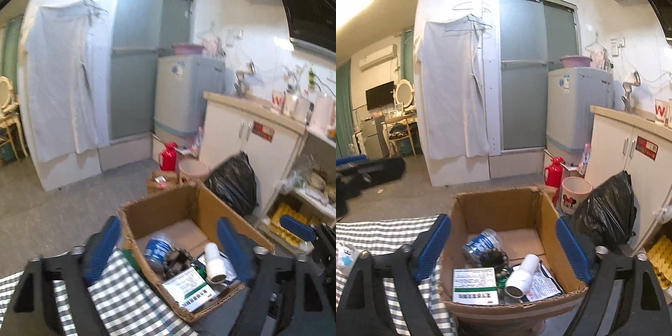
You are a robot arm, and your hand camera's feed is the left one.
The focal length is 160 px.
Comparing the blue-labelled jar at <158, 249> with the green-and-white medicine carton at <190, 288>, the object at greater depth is the blue-labelled jar.
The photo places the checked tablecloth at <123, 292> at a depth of 20 cm.
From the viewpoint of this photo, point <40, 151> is 94 cm away.
